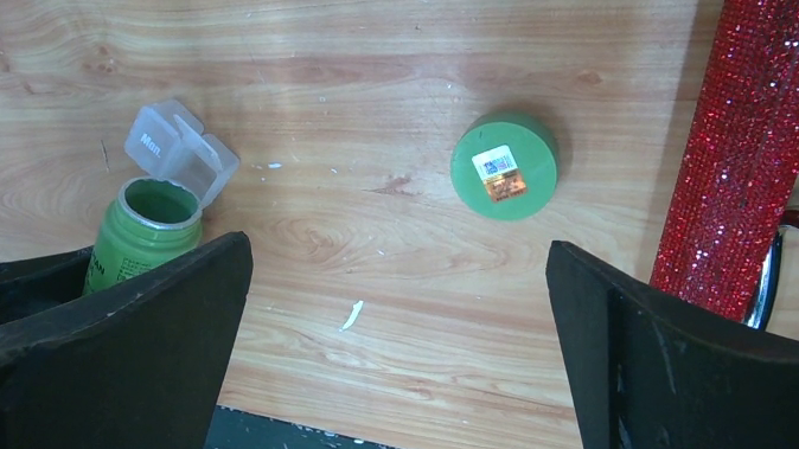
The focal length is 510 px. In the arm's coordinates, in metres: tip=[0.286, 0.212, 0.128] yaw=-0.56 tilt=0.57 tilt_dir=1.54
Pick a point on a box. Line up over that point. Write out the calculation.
Box: pixel (180, 147)
Spot straight below the gripper: (469, 147)
Error right in the picture ≈ -0.164 m
Error up in the picture ≈ -0.014 m
Picture right, in the arm's axes = (cos(yaw), sin(yaw)) = (cos(-0.56), sin(-0.56)) = (0.847, -0.531)
Picture up, in the arm's axes = (-sin(yaw), cos(yaw)) = (0.531, 0.847)
Move = error right * picture right + error up * picture up = -0.164 * (0.847, -0.531) + (-0.014) * (0.531, 0.847) = (-0.146, 0.075) m
New position = tip + move = (0.286, 0.212) + (-0.146, 0.075) = (0.140, 0.287) m
Distance to move = sqrt((-0.146)^2 + 0.075^2) = 0.164 m
Lined up before moving (within 0.02 m)? 0.164 >= 0.02, so no
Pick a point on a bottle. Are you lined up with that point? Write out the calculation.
Bottle: pixel (147, 228)
Spot straight below the gripper: (469, 147)
Error right in the picture ≈ -0.153 m
Error up in the picture ≈ -0.043 m
Picture right, in the arm's axes = (cos(yaw), sin(yaw)) = (cos(-0.56), sin(-0.56)) = (0.847, -0.531)
Picture up, in the arm's axes = (-sin(yaw), cos(yaw)) = (0.531, 0.847)
Move = error right * picture right + error up * picture up = -0.153 * (0.847, -0.531) + (-0.043) * (0.531, 0.847) = (-0.152, 0.045) m
New position = tip + move = (0.286, 0.212) + (-0.152, 0.045) = (0.134, 0.257) m
Distance to move = sqrt((-0.152)^2 + 0.045^2) = 0.159 m
Lined up (within 0.02 m)? 0.159 >= 0.02, so no
